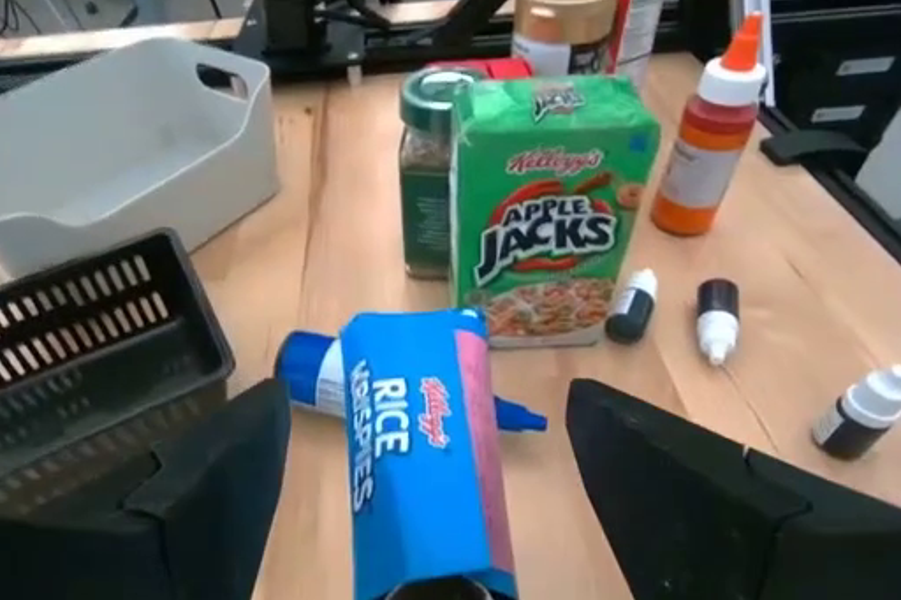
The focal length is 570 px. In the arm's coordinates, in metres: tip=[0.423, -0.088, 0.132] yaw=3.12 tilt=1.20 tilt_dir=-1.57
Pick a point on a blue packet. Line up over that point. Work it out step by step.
Blue packet: pixel (421, 426)
Going straight down, the gripper lands at: (433, 418)
Gap right in the picture ~ -0.002 m
Gap up in the picture ~ -0.002 m
Picture right, in the arm's axes = (cos(yaw), sin(yaw)) = (cos(3.12), sin(3.12)) = (-1.000, 0.022)
Picture up, in the arm's axes = (-sin(yaw), cos(yaw)) = (-0.022, -1.000)
Move = gap right * picture right + gap up * picture up = -0.002 * (-1.000, 0.022) + (-0.002) * (-0.022, -1.000) = (0.002, 0.002) m
Goal = tip + move = (0.423, -0.088) + (0.002, 0.002) = (0.425, -0.086) m
Length of the move = sqrt(0.002**2 + 0.002**2) = 0.003 m
Lined up already (within 0.02 m)? 0.003 < 0.02, so yes
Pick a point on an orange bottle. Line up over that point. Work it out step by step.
Orange bottle: pixel (718, 117)
Going straight down, the gripper lands at: (433, 418)
Gap right in the picture ~ 0.160 m
Gap up in the picture ~ 0.214 m
Picture right, in the arm's axes = (cos(yaw), sin(yaw)) = (cos(3.12), sin(3.12)) = (-1.000, 0.022)
Picture up, in the arm's axes = (-sin(yaw), cos(yaw)) = (-0.022, -1.000)
Move = gap right * picture right + gap up * picture up = 0.160 * (-1.000, 0.022) + 0.214 * (-0.022, -1.000) = (-0.165, -0.210) m
Goal = tip + move = (0.423, -0.088) + (-0.165, -0.210) = (0.258, -0.298) m
Length of the move = sqrt((-0.165)**2 + (-0.210)**2) = 0.267 m
Lined up already (within 0.02 m)? 0.267 >= 0.02, so no
